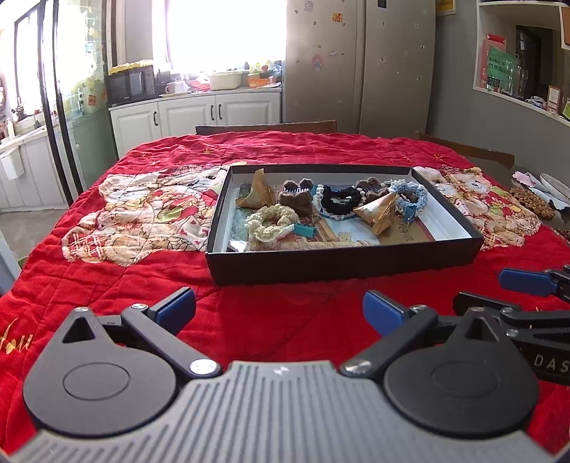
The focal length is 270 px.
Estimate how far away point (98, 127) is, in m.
1.687
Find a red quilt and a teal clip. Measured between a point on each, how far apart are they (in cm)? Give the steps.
Red quilt: pixel (143, 278), depth ≈ 25.6 cm
Teal clip: pixel (305, 231), depth ≈ 31.2 cm
Offset in the image plane ≈ 18.5 cm
Depth offset = 31.2 - 25.6 = 5.6 cm
Total distance = sqrt(offset in the image plane^2 + depth offset^2) = sqrt(18.5^2 + 5.6^2) = 19.3 cm
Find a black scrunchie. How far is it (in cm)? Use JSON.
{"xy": [338, 201], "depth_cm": 35.2}
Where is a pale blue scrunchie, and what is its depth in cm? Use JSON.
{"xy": [410, 194], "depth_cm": 37.3}
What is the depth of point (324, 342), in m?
0.204
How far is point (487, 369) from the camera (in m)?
0.046
